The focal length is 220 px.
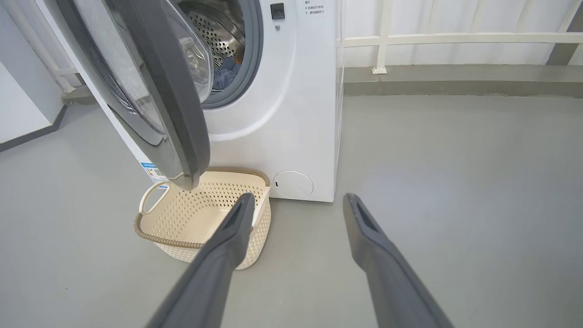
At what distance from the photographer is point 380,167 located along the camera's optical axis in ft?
2.27

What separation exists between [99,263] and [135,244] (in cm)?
9.1

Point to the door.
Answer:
[173,91]

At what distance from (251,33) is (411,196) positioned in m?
0.54

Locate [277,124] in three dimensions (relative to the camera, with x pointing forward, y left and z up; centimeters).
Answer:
(46.1, 3.1, 8.1)

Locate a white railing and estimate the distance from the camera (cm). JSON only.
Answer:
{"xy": [455, 38], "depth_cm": 95.3}

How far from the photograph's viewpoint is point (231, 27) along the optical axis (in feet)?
2.28

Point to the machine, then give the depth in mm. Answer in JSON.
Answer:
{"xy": [296, 114], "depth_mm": 438}

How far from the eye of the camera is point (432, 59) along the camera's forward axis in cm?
111.8

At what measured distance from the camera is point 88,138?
42.63 inches

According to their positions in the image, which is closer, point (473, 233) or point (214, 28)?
point (473, 233)

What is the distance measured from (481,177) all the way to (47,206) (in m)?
1.40

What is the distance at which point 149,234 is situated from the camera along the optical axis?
0.45 metres

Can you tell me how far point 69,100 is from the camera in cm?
143.3

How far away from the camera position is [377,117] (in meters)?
0.92

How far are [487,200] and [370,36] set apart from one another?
0.87 metres

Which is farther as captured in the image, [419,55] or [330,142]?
[419,55]

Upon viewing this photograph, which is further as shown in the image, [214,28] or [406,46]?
[406,46]

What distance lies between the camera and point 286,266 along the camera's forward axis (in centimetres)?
47.8

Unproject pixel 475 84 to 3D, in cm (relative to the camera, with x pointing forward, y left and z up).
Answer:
(95.4, -81.1, 35.4)
